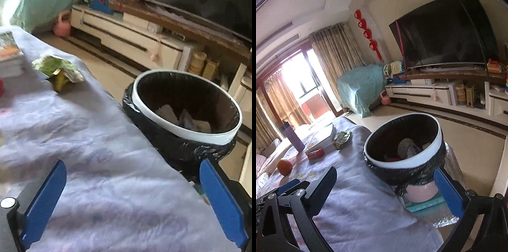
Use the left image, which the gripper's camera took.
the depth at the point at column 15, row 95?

25.8 centimeters.

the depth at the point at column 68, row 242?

14.0 centimeters.

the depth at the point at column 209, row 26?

105.9 centimeters.

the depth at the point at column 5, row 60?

27.5 centimeters.

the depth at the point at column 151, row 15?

109.8 centimeters.

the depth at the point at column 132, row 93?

29.1 centimeters.

